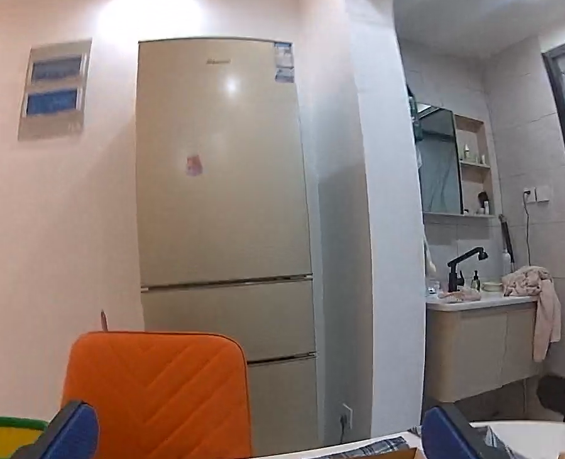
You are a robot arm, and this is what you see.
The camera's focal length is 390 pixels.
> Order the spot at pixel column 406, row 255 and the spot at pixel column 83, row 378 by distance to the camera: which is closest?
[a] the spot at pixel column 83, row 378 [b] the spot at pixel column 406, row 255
[a]
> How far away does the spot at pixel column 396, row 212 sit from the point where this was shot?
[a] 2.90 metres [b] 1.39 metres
[b]
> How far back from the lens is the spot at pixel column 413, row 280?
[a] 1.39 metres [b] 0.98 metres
[a]
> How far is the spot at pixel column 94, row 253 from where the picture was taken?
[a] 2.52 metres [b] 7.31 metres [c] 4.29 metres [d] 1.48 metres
[d]
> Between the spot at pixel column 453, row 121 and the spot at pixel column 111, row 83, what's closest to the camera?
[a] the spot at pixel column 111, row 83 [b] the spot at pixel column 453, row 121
[a]
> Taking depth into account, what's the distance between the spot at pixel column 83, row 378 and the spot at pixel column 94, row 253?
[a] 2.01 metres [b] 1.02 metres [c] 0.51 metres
[b]
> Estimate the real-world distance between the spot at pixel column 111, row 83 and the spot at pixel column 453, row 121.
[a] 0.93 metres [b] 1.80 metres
[b]
